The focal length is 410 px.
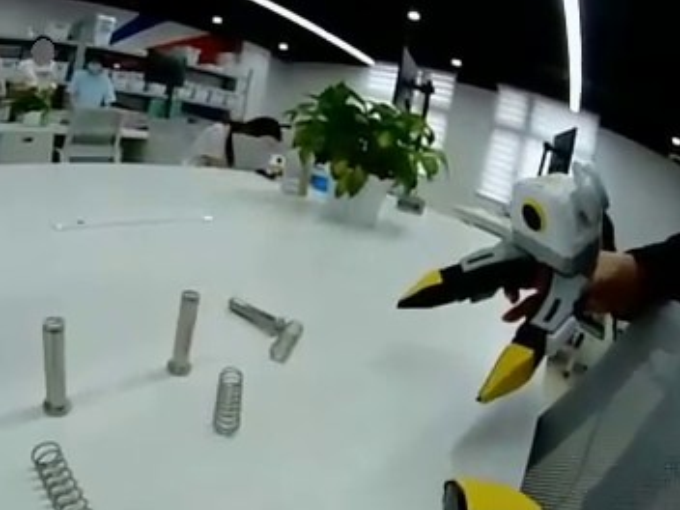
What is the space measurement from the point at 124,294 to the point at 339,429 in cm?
22.9

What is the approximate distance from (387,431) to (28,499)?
0.737 feet

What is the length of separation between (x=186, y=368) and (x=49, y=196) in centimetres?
55.5

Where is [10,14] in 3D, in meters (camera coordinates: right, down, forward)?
(-3.880, -3.382, 3.346)

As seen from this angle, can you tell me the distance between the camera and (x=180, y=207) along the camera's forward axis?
723 millimetres

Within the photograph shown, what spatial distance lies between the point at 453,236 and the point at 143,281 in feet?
3.794

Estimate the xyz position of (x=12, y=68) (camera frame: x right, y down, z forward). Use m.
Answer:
(-3.893, -2.592, 3.583)

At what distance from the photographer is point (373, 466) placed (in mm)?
226

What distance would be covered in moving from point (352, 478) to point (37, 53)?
19.189 ft

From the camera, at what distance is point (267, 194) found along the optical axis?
1.130 metres

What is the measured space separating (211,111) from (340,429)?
21.940 ft

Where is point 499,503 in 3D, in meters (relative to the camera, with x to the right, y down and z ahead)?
(0.046, 0.060, 0.087)

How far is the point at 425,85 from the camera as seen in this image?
2.415 meters

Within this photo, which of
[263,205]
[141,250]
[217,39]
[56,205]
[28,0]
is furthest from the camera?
[217,39]

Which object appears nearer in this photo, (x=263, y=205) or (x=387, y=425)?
(x=387, y=425)

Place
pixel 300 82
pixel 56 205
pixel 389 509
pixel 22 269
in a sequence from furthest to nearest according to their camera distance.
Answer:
pixel 300 82, pixel 56 205, pixel 22 269, pixel 389 509

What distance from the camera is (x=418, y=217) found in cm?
160.5

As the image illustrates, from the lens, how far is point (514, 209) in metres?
0.330

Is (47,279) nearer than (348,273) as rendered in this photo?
Yes

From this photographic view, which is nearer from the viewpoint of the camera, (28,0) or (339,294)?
(339,294)

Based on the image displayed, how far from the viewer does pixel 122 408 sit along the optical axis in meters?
0.200

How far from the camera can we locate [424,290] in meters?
0.364

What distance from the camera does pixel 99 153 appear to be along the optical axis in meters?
2.697
